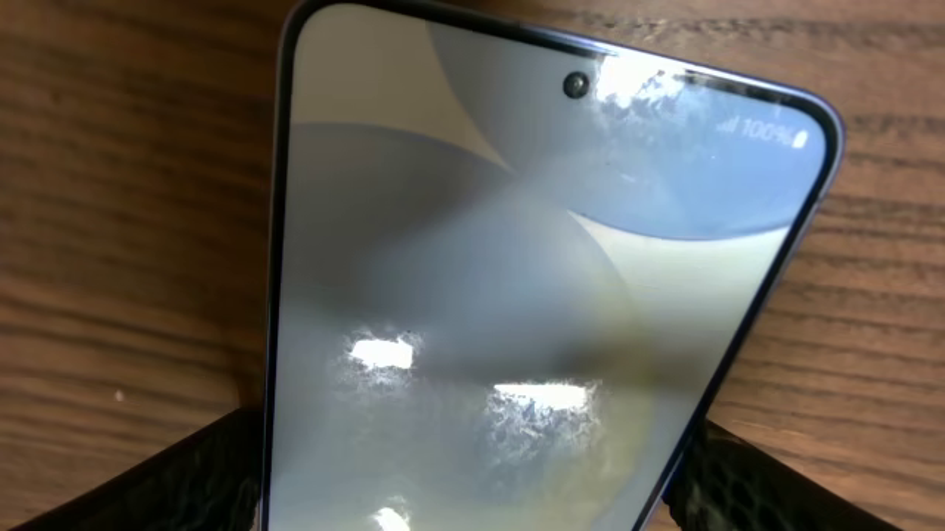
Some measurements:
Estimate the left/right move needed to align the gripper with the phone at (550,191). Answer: 1.1 centimeters to the right
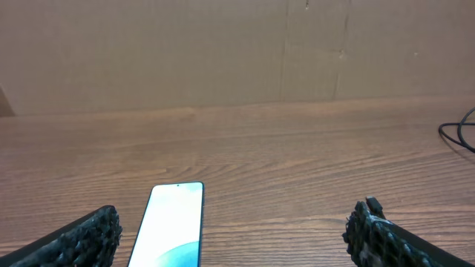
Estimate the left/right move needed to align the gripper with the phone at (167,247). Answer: 7.9 centimeters to the left
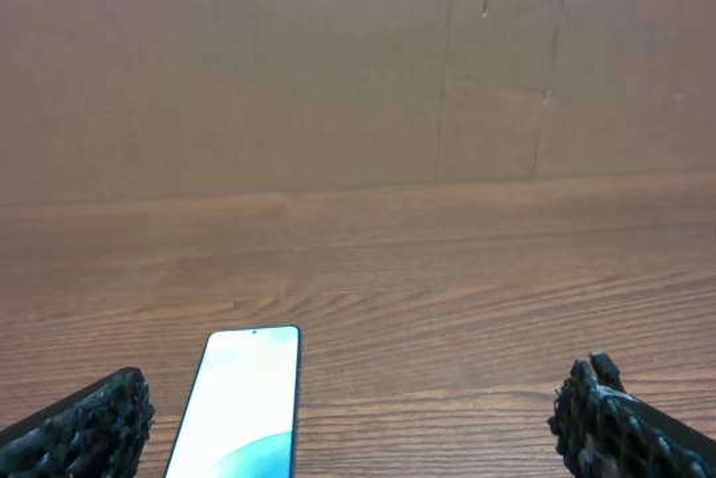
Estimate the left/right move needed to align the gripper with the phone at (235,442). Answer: 7.9 centimeters to the left
